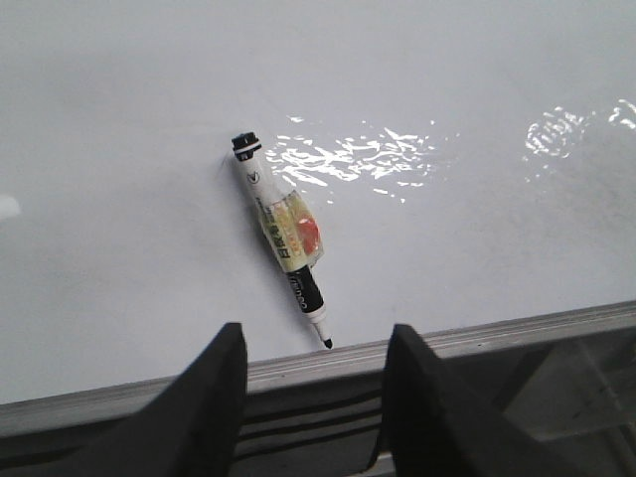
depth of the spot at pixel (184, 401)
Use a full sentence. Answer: In camera coordinates, the spot at pixel (184, 401) has a depth of 8cm.
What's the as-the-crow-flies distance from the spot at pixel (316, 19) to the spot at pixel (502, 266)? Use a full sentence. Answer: The vector from the spot at pixel (316, 19) to the spot at pixel (502, 266) has a length of 19cm.
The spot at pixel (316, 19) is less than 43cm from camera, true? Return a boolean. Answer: True
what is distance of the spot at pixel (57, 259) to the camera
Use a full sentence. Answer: The camera sees the spot at pixel (57, 259) at a depth of 27cm.
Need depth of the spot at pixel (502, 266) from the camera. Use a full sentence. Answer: From the viewpoint of this photo, the spot at pixel (502, 266) is 32cm away.
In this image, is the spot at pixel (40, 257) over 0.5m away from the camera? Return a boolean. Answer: False
